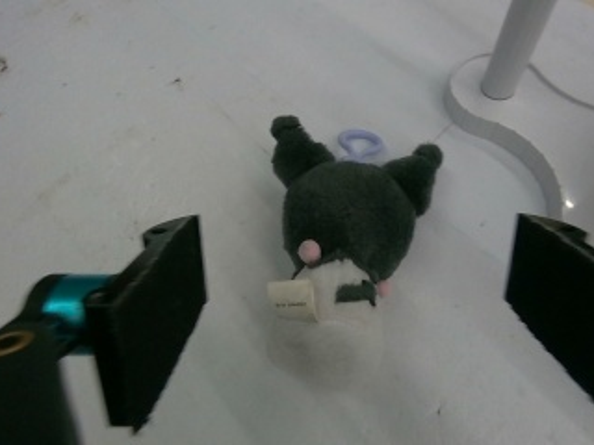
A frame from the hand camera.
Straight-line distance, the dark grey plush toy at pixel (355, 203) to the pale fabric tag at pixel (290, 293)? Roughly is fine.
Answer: 0.05m
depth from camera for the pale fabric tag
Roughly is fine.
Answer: 0.15m
